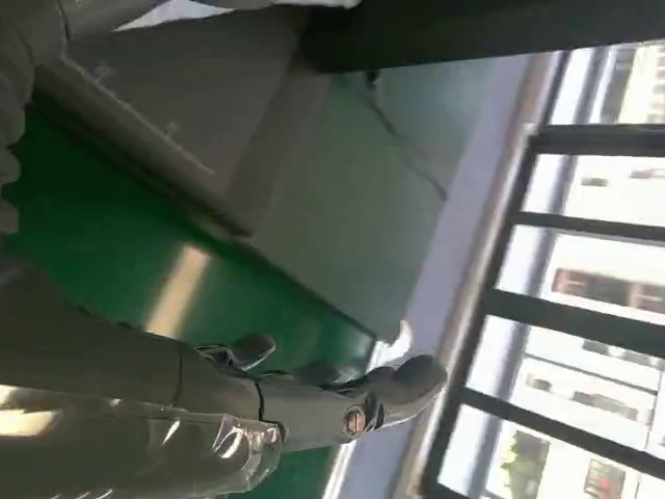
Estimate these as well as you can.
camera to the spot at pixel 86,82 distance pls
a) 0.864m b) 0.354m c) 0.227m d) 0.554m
c)
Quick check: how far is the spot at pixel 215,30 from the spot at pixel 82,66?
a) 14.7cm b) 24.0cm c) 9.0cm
c)
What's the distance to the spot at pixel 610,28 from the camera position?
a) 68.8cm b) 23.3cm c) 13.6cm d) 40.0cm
b)
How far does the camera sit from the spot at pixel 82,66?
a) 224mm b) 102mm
a)
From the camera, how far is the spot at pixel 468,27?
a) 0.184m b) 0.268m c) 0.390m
b)
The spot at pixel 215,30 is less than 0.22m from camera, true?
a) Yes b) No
b)
